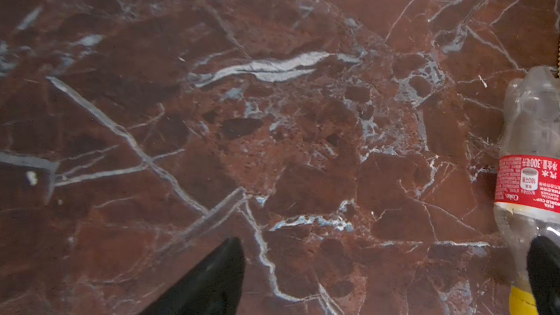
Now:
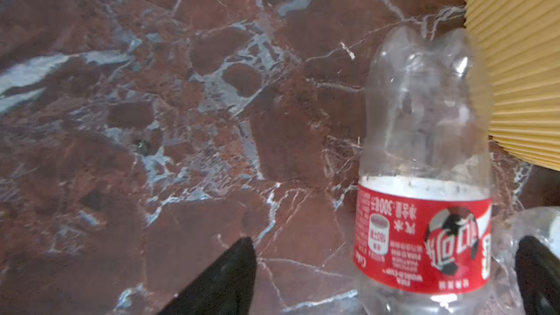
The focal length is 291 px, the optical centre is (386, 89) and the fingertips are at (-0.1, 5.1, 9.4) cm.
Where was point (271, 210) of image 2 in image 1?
[432, 172]
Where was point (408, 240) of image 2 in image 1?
[552, 182]
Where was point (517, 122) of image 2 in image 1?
out of view
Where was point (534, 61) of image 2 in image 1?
out of view
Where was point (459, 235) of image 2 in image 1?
out of view
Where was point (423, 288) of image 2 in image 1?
out of view
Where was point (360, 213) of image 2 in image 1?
[509, 172]
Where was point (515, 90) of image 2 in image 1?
out of view
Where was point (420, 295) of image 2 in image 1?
[559, 218]
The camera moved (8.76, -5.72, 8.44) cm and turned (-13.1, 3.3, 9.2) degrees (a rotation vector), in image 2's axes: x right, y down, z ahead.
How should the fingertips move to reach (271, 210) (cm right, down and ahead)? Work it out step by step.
In image 1: (432, 172)
Lens distortion: small
Without the rotation = (432, 172) rotated by (13.1, -3.3, -9.2) degrees = (421, 97)
Shift in x = 421 − 271 = 150 px
Pixels from centre = 421 − 386 = 35 px
Depth = (focal length × move right − pixels from centre × move ahead) / shift = (291 × 8.76 − 35 × 8.44) / 150 = (2549.16 − 295.4) / 150 = 2253.76 / 150 = 15.0 cm
Right of the camera ≈ -6.0 cm
Down from the camera ≈ 5.9 cm
From the fingertips = (right, down, depth) − fingertips = (-6.0, 5.9, 15.0) − (-0.1, 5.1, 9.4) = (-5.9, 0.8, 5.6) cm
Would the fingertips close on that exact spot? no
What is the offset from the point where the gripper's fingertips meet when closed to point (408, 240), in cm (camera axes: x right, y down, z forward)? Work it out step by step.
In image 1: (552, 182)
Lens distortion: small
Without the rotation = (552, 182) rotated by (13.1, -3.3, -9.2) degrees = (532, 87)
Shift in y = 87 − 240 = -153 px
Pixels from centre = 87 − 89 = -2 px
Depth = (focal length × move down − pixels from centre × move ahead) / shift = (291 × (-5.72) − (-2) × 8.44) / (-153) = (-1664.52 − (-16.88)) / (-153) = -1647.64 / (-153) = 10.8 cm
Right of the camera ≈ 0.8 cm
Down from the camera ≈ 5.2 cm
From the fingertips = (right, down, depth) − fingertips = (0.8, 5.2, 10.8) − (-0.1, 5.1, 9.4) = (0.9, 0.1, 1.4) cm
Would the fingertips close on that exact spot? maybe
